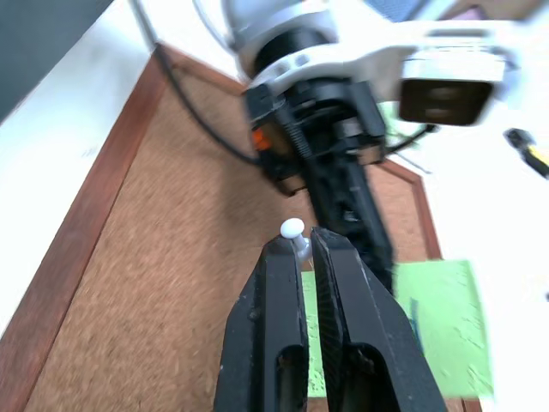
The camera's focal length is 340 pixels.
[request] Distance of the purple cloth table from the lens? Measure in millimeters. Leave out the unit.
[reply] Purple cloth table not visible.
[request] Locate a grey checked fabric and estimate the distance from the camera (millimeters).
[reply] Not visible.
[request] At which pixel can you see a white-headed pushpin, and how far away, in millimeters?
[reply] (293, 228), 95 mm
